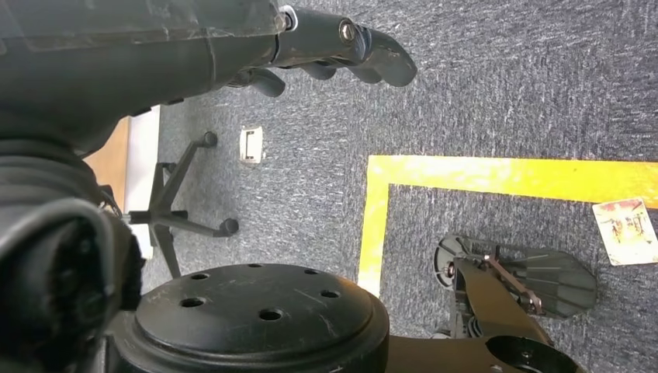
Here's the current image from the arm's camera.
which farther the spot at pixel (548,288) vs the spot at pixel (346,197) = The spot at pixel (346,197)
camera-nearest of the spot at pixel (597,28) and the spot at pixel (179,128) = The spot at pixel (597,28)
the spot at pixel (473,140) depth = 61 centimetres
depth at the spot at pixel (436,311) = 65 centimetres
